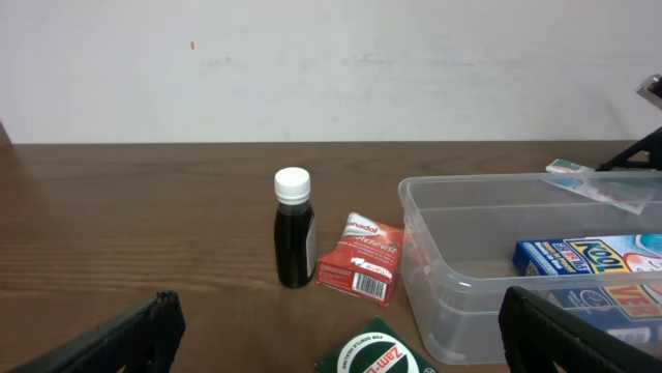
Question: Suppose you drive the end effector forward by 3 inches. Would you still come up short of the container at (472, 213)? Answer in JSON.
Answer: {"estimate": true}

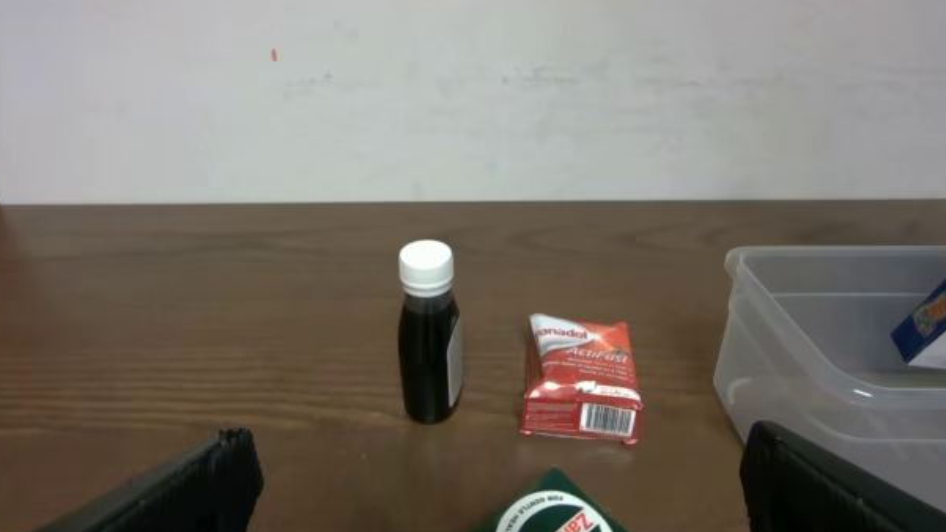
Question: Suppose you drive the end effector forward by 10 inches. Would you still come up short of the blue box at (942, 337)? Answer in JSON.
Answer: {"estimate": false}

